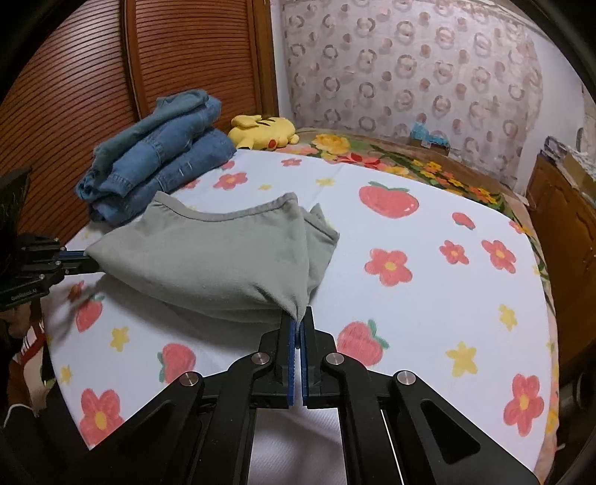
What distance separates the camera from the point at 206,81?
2.467 ft

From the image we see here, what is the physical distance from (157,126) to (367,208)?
321 millimetres

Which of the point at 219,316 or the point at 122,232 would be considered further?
the point at 122,232

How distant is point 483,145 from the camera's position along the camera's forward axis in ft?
3.92

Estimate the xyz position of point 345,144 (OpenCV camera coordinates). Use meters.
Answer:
(0.263, -0.574, 1.104)

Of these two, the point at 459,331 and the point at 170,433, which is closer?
the point at 170,433

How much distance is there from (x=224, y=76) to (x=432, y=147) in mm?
1397

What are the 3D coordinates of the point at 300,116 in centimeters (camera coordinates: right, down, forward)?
(5.5, -130.0, 193.9)

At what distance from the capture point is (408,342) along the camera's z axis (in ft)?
0.48

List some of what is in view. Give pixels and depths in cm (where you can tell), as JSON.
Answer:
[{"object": "yellow plush toy", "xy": [265, 131], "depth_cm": 95.4}, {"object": "pants", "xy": [224, 257], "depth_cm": 15.3}, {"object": "slatted wooden door", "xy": [112, 75]}]

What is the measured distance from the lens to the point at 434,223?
23.7 cm

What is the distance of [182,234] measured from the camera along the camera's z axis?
187mm

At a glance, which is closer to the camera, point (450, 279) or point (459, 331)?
point (459, 331)

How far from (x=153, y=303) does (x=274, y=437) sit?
15.0 centimetres

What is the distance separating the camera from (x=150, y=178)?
0.28m

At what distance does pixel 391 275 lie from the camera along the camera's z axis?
0.19 metres

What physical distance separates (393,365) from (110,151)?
0.39m

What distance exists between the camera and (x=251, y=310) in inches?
5.44
